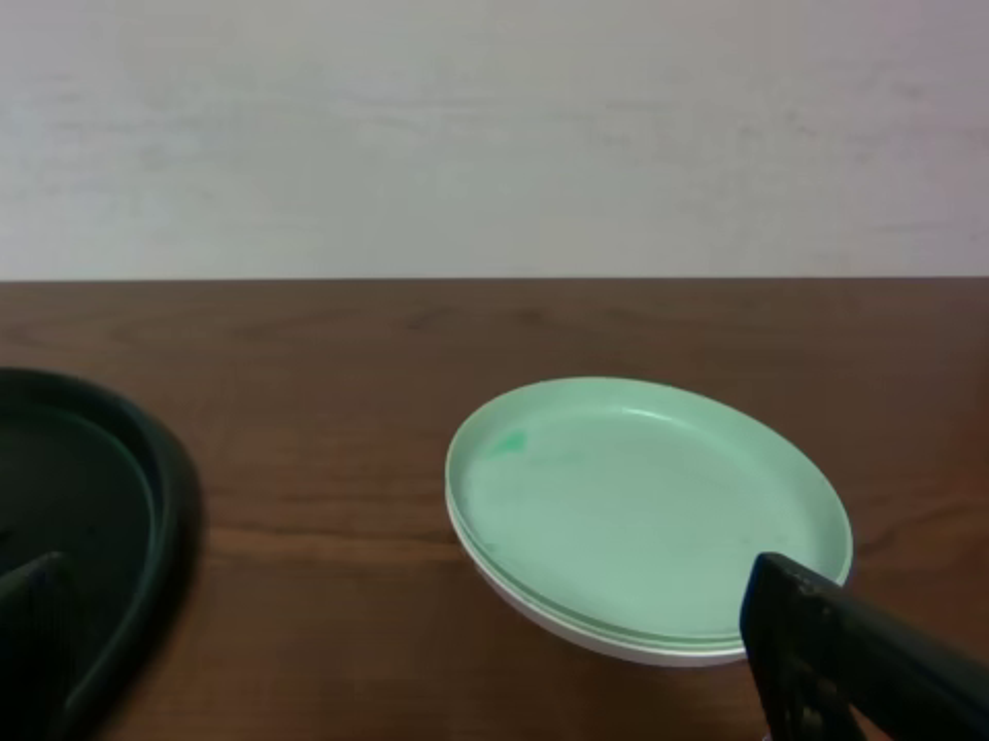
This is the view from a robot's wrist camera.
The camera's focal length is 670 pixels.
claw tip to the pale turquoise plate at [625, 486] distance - 28 centimetres
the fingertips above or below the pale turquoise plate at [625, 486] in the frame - below
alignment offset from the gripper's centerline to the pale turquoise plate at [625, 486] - right: 12 centimetres; down: 13 centimetres
